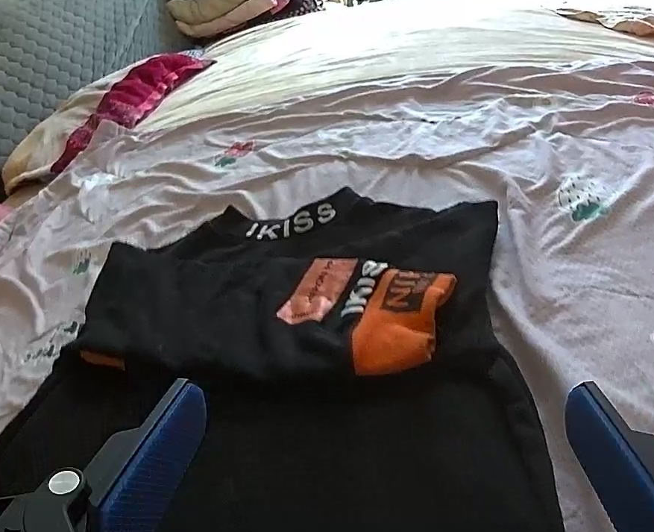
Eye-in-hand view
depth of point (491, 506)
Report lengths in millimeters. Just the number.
188

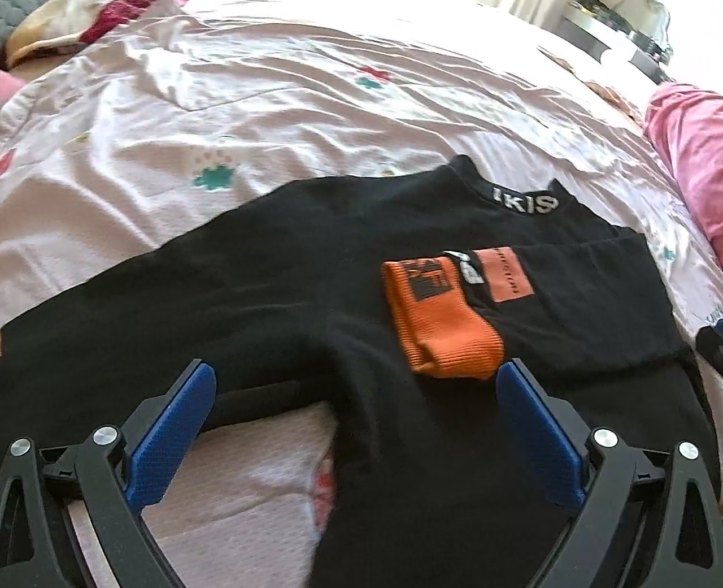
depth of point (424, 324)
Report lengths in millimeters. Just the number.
211

